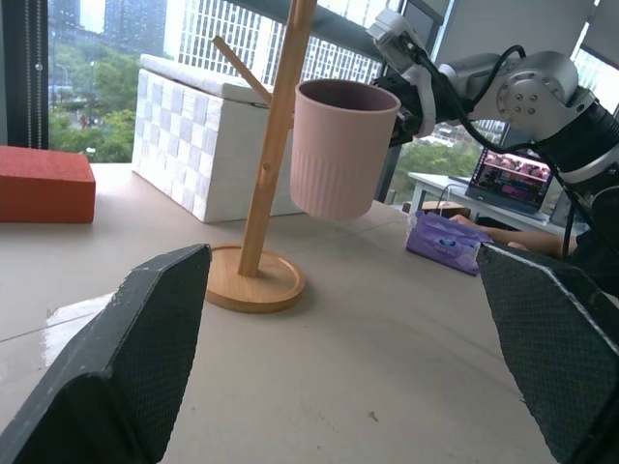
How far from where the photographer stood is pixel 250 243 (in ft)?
1.253

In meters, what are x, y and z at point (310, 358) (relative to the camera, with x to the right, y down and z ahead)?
(0.002, 0.103, 0.316)

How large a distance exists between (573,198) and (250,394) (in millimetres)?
388

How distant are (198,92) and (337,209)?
265 mm

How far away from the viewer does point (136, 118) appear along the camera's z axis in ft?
1.992

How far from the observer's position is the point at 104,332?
0.198 feet

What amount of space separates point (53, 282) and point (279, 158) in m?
0.219

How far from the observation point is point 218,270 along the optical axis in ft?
1.283

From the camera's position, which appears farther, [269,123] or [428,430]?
[269,123]

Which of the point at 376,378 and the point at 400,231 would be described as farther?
the point at 400,231

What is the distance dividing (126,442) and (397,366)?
0.307 meters

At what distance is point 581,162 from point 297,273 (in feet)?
1.013

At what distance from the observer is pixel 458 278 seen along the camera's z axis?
56.8cm

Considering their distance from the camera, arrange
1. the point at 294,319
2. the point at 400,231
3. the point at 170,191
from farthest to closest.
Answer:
the point at 400,231, the point at 170,191, the point at 294,319

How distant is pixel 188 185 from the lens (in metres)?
0.530

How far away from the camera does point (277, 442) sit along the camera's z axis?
0.762 feet

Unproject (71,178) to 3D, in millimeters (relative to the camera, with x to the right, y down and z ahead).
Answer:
(-261, -61, 417)

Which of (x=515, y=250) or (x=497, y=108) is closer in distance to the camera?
(x=515, y=250)

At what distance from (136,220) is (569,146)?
48.7 centimetres

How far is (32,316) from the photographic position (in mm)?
276

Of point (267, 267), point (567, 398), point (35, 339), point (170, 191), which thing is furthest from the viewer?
point (170, 191)

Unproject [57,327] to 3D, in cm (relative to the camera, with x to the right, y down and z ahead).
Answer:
(-18.2, 6.8, 27.4)

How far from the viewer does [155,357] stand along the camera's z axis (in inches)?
2.64
